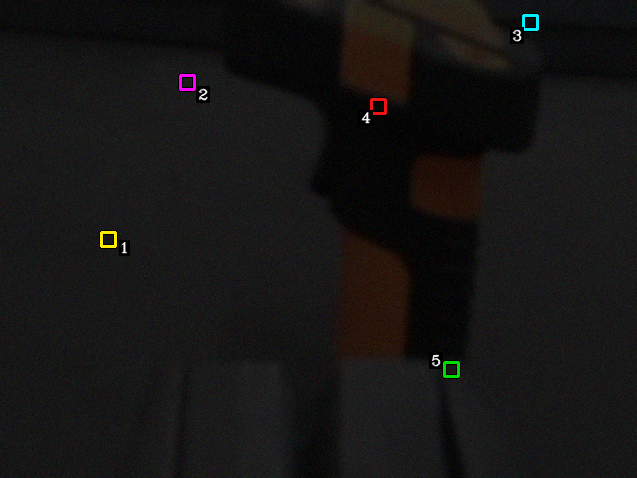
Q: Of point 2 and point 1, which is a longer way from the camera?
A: point 2
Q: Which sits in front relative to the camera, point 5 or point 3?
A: point 5
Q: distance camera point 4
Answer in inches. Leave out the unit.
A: 12.7
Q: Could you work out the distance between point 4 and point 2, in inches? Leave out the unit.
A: 20.5
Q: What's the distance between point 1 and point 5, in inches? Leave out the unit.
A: 18.7
